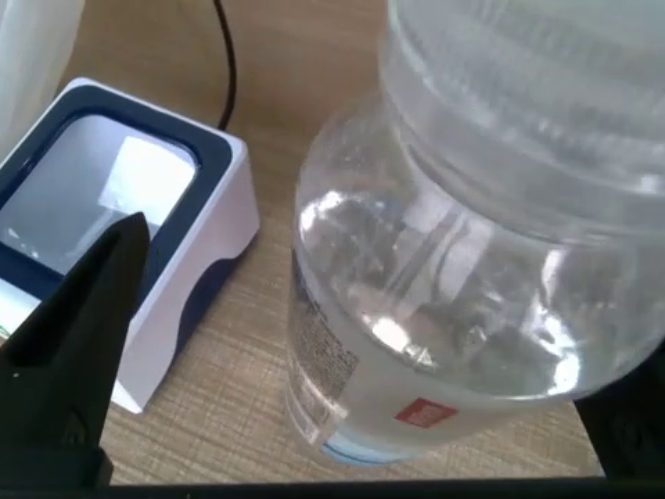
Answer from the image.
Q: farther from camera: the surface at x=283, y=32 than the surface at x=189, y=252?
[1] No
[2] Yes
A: 2
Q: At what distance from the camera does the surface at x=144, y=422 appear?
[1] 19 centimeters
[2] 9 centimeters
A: 1
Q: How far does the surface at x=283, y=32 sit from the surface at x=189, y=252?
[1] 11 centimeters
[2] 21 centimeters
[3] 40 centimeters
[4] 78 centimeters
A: 2
